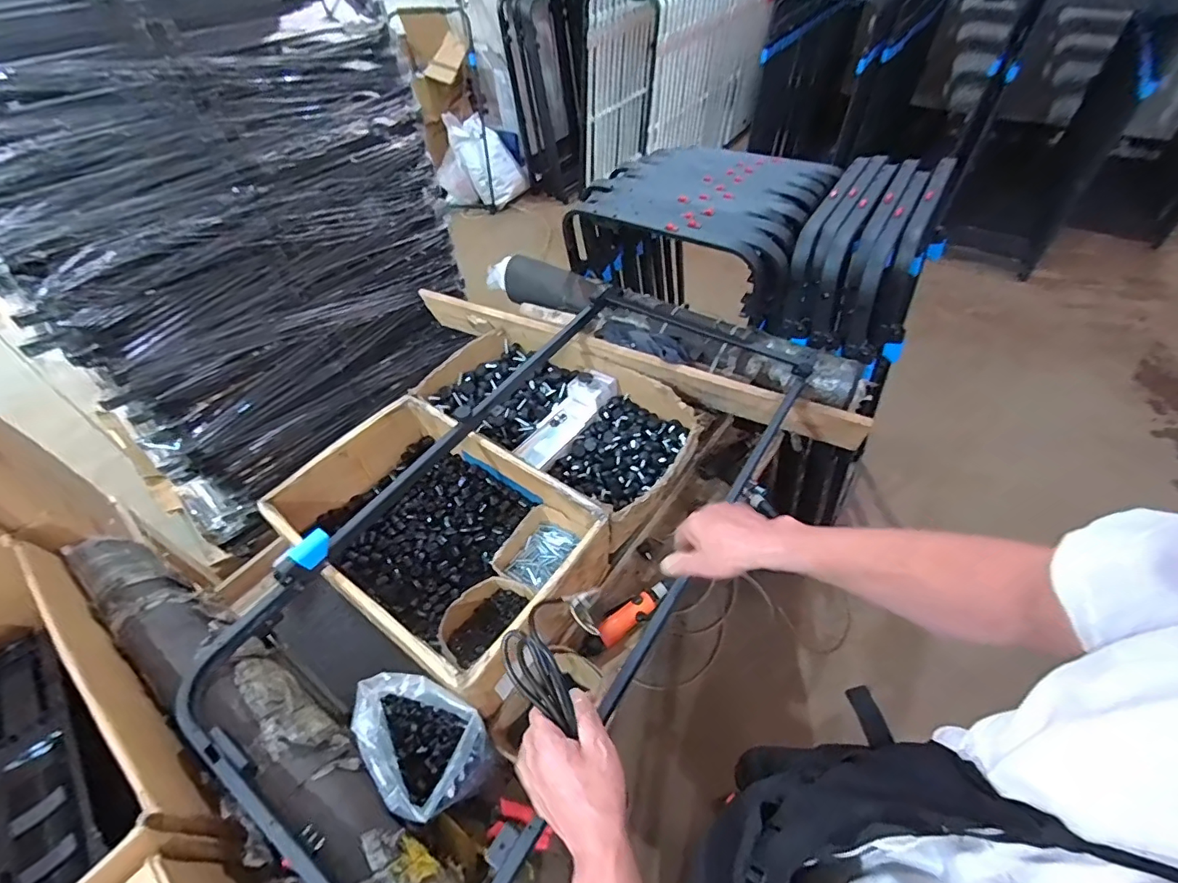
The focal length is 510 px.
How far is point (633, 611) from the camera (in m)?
0.895
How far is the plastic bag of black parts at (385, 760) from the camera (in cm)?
69.6
